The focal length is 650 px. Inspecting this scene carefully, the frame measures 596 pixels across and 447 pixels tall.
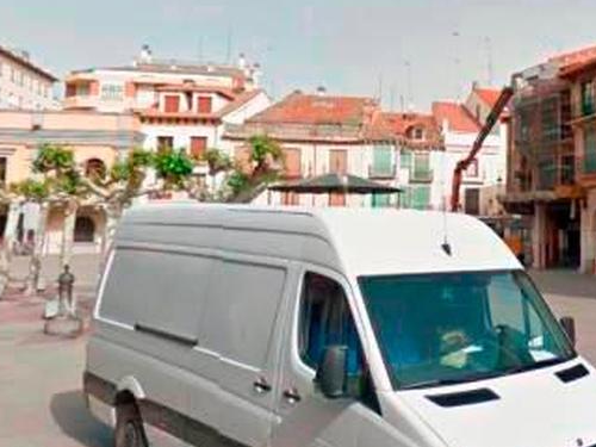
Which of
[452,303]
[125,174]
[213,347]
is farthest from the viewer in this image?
[125,174]

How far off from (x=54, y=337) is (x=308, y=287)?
1111 centimetres

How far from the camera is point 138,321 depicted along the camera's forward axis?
627cm

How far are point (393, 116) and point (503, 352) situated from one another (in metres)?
50.1

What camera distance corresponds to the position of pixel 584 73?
111 ft

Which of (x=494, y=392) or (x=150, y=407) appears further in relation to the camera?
(x=150, y=407)

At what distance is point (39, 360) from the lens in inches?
464

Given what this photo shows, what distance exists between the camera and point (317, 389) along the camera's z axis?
12.9 feet

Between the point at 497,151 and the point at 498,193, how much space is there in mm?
7599

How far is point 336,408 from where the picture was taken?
3925 mm

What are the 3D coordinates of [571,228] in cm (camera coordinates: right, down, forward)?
(1740, 31, 3927)

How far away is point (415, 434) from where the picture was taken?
11.2ft

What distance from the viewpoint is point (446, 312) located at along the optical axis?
4.24m

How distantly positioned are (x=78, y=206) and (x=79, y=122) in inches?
1177

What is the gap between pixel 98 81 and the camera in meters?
60.8

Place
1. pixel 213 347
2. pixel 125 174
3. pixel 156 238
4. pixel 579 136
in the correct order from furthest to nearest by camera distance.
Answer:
pixel 579 136 > pixel 125 174 > pixel 156 238 > pixel 213 347

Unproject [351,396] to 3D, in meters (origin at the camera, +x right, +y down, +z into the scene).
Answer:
(0.33, 1.01, 3.84)

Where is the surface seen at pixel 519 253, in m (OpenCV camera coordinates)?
(14.33, 1.92, 40.38)

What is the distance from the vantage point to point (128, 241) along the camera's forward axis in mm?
6969

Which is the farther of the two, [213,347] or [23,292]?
[23,292]

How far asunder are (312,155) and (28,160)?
67.4 feet

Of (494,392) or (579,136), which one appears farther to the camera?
(579,136)

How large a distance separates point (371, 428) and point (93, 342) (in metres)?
4.08
